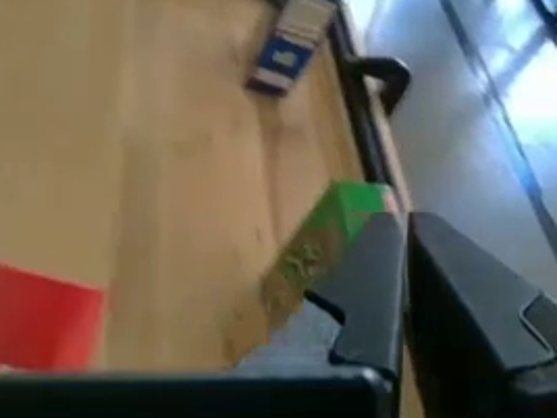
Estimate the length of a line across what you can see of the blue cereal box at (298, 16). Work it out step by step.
True size ≈ 4.3 cm
Edge pixels: (280, 10), (327, 27)
Size in pixels = √((327 - 280)² + (27 - 10)²) = 50 px
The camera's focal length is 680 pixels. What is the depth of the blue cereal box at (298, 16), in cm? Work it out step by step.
Distance from the camera = focal length × true size / size in pixels = 680 × 4.3 / 50 = 58.5 cm
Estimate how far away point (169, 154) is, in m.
0.529
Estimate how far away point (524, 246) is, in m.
2.175
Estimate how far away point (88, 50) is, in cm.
35.2
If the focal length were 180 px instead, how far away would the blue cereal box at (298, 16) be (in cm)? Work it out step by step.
Distance from the camera = focal length × true size / size in pixels = 180 × 4.3 / 50 = 15.5 cm
